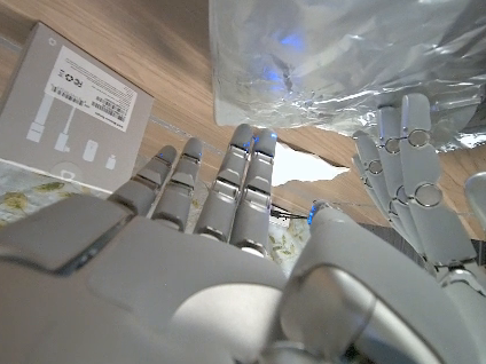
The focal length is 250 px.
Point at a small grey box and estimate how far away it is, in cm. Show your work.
Location: (68, 101)
Edges: (51, 174), (95, 59)
Span in the image = sqrt((95 - 51)**2 + (174 - 59)**2) = 123 px
Actual span ~ 9.9 cm
Depth = focal length * actual span / span in the image = 250 * 9.9 / 123 = 20.1 cm
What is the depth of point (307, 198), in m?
0.567
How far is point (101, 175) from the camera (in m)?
0.232
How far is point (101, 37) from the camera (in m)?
0.195
